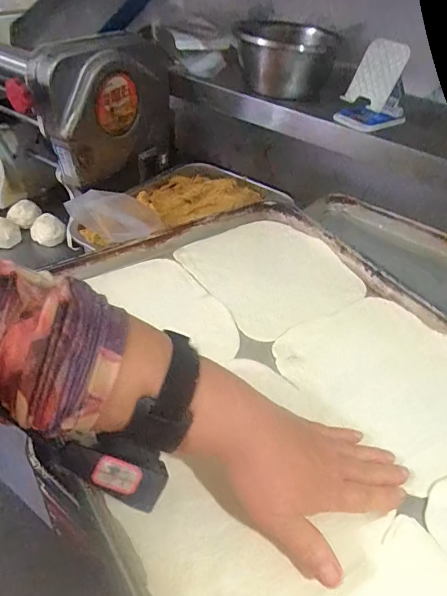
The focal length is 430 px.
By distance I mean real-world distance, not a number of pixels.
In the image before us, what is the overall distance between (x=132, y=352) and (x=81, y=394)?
3.6 cm

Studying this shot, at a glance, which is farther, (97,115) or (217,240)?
(97,115)

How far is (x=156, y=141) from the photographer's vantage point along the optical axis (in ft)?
2.885

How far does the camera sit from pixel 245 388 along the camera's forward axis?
0.289m

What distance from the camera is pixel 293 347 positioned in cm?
45.0

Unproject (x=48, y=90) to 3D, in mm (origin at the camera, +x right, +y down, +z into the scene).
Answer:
(-266, -317, 655)

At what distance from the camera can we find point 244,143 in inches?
43.88

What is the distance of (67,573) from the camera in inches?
44.43

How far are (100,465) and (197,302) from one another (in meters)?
0.236

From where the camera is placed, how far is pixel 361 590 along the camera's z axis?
11.42 inches

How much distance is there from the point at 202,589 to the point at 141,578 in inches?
1.62

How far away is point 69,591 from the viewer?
1100 millimetres

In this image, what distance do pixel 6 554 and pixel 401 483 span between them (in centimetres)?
121.8

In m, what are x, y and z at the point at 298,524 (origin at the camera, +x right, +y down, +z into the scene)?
(0.048, 0.146, 0.277)

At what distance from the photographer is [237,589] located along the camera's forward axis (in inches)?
11.19

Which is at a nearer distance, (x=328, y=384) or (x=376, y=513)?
(x=376, y=513)

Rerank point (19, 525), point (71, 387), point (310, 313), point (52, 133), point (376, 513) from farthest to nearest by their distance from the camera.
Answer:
point (19, 525), point (52, 133), point (310, 313), point (376, 513), point (71, 387)

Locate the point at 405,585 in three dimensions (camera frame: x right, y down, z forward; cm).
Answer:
(12.5, 19.7, 29.4)

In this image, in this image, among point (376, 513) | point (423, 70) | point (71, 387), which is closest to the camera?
point (71, 387)

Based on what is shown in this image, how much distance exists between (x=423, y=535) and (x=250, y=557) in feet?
0.438

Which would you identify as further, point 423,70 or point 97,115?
point 423,70

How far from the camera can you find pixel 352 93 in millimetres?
674

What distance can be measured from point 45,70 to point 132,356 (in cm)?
56.8
